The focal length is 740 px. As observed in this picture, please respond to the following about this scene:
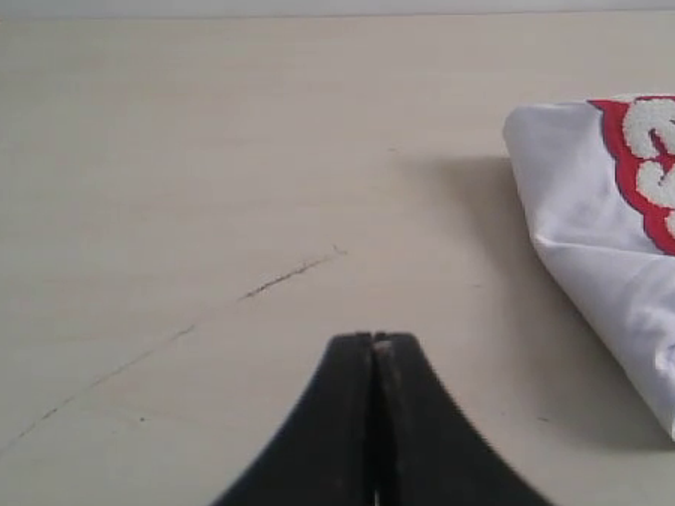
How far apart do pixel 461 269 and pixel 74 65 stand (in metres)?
0.361

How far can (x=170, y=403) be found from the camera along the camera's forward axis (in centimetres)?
33.1

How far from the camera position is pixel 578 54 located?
23.53 inches

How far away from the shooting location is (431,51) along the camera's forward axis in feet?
1.973

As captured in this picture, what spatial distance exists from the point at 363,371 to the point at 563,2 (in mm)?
651

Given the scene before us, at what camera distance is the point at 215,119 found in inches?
20.29

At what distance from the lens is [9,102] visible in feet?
1.740

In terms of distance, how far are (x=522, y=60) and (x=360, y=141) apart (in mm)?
184

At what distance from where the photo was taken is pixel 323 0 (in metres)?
0.647

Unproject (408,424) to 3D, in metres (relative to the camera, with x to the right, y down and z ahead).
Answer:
(0.008, 0.020, 0.089)

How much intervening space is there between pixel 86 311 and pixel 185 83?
0.240 metres

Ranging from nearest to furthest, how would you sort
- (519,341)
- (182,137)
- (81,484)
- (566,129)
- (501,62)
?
(81,484) → (519,341) → (566,129) → (182,137) → (501,62)

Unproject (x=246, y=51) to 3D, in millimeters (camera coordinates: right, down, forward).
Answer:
(-75, -165, 599)

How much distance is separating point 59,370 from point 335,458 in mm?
293

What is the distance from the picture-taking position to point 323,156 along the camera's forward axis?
18.85 inches

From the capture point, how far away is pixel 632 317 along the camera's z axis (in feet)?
1.080

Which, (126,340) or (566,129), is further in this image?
(566,129)

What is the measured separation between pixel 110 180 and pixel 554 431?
0.296 metres

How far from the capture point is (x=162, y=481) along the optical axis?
0.303 meters

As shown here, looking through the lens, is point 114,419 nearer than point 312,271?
Yes

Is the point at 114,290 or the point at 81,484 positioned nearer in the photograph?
the point at 81,484

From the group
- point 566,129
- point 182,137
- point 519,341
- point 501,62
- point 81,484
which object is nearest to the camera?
point 81,484

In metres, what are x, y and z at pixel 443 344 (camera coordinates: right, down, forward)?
(0.050, 0.043, 0.354)
